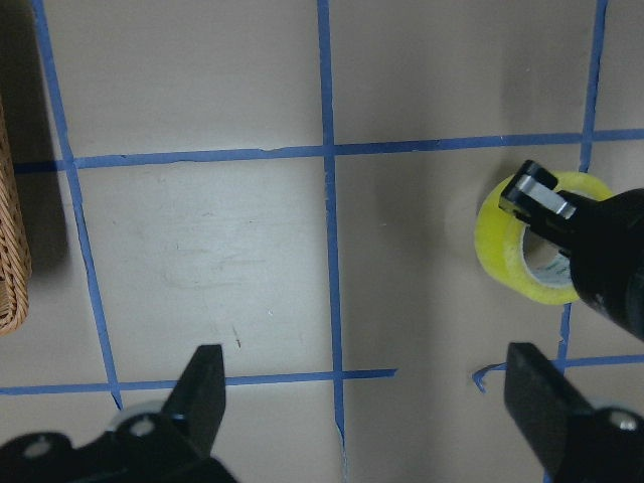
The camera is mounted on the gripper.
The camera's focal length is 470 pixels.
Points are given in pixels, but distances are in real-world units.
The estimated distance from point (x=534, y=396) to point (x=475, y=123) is 35.0 cm.
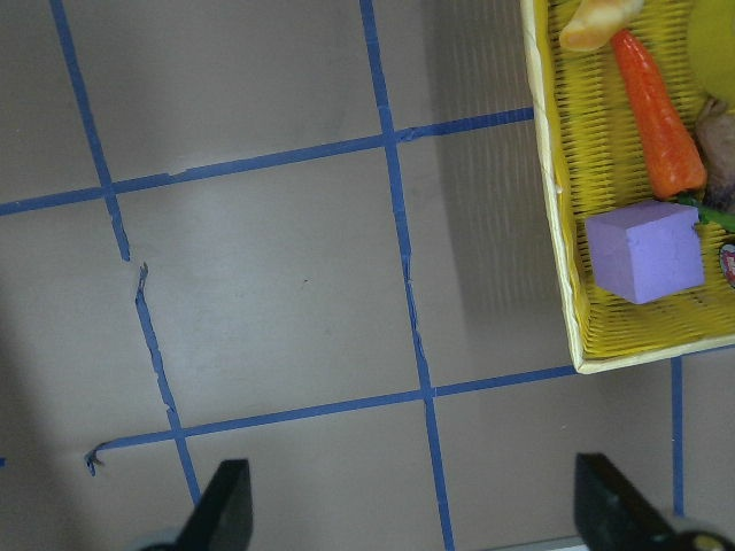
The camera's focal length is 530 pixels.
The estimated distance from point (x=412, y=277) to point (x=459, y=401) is 13.2 cm.
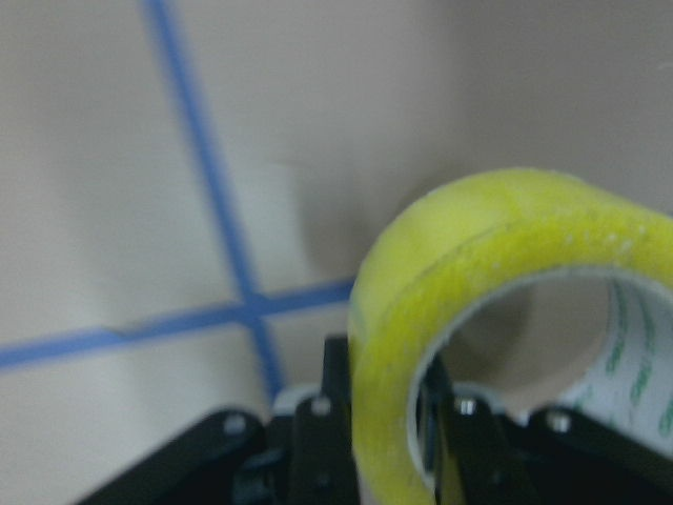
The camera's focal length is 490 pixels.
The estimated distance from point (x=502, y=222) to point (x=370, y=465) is 7.4 cm.
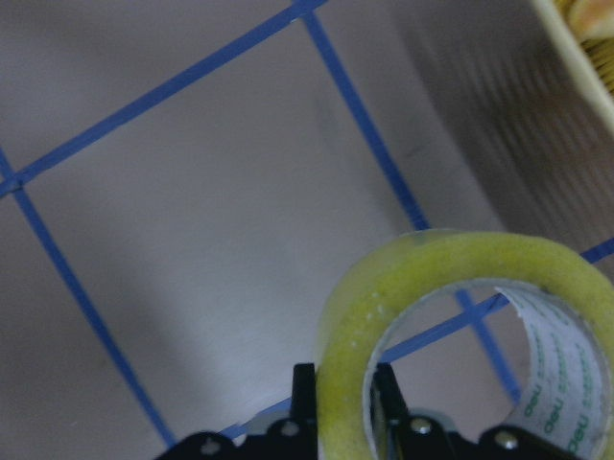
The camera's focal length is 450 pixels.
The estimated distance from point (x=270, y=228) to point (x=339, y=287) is 12.5 cm.
